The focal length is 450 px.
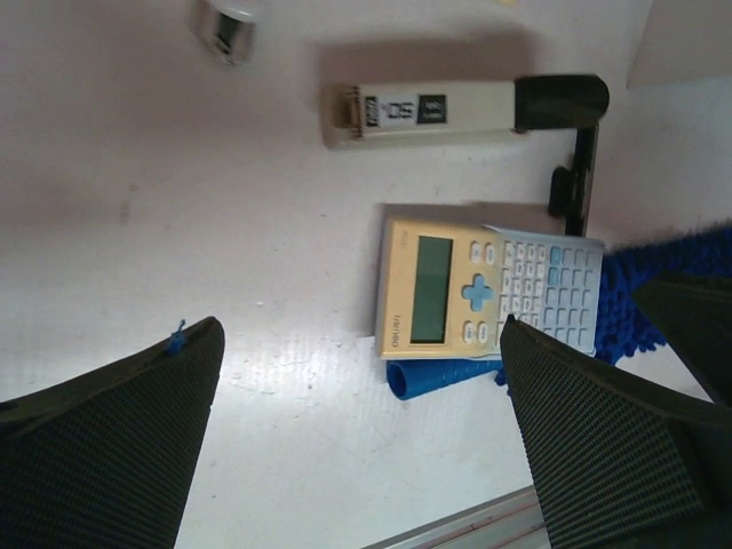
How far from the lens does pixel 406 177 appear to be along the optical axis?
256 millimetres

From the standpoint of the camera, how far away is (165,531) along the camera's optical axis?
4.23 inches

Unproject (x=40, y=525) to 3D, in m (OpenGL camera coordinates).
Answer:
(-0.050, -0.039, -0.068)

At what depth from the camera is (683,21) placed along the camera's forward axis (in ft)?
1.051

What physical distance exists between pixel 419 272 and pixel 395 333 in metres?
0.036

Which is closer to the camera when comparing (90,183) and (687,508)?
(687,508)

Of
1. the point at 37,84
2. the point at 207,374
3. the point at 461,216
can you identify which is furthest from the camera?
the point at 461,216

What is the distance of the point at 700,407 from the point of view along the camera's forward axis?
0.072 m

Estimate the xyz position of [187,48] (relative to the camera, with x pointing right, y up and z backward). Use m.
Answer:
(-0.074, 0.093, -0.185)

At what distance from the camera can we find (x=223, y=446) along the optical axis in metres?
0.231

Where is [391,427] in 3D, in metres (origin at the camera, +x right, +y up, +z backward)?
(0.016, -0.099, -0.290)

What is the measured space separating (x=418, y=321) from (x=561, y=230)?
15.8 cm

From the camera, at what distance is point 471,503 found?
0.353m

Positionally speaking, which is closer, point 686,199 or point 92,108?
point 92,108

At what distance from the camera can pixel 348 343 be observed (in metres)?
0.259

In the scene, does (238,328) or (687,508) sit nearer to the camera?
(687,508)

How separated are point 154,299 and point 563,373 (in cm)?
17.0

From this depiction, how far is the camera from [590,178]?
1.095ft

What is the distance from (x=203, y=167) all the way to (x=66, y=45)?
0.063 metres

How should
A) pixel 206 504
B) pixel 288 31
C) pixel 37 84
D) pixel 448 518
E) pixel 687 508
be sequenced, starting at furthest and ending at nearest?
pixel 448 518, pixel 206 504, pixel 288 31, pixel 37 84, pixel 687 508

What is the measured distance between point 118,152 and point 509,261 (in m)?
0.211

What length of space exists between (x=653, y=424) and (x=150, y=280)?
190mm

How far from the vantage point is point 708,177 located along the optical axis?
0.446 meters
